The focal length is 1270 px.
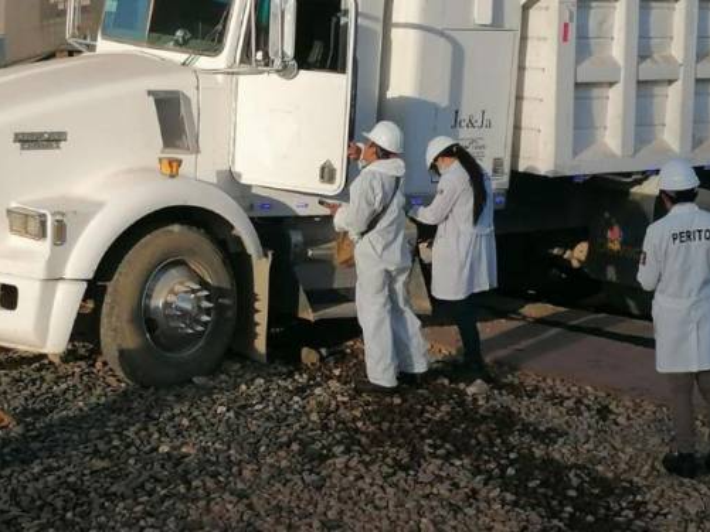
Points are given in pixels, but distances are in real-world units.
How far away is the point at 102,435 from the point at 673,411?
2898 mm

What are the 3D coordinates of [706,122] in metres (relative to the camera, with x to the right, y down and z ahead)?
(2.72, -1.11, 9.86)

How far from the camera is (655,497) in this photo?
19.4ft

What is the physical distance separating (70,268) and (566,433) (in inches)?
113

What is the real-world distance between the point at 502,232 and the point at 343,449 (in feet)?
12.8

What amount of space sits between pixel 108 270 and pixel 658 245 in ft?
10.6

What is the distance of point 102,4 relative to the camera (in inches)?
343

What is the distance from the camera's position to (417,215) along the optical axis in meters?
7.67

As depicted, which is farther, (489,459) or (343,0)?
(343,0)

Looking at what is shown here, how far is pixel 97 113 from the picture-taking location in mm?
7528

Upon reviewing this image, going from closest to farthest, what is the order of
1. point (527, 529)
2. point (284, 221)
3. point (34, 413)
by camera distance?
point (527, 529)
point (34, 413)
point (284, 221)

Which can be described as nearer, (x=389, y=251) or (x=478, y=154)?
(x=389, y=251)

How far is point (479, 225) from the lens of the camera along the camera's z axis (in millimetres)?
7607

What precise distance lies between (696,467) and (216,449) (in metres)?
2.37

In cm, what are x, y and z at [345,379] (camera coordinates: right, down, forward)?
(-6, 70, 783)

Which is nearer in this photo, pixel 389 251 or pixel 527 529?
pixel 527 529

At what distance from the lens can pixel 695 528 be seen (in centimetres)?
558

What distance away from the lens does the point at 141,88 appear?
303 inches

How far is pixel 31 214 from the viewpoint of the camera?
7080mm

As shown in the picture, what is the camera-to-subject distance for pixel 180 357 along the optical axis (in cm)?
762

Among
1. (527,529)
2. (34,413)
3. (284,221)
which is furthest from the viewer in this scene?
(284,221)

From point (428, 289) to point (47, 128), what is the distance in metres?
2.96

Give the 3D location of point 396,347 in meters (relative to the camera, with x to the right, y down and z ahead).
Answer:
(0.25, 0.49, 7.62)
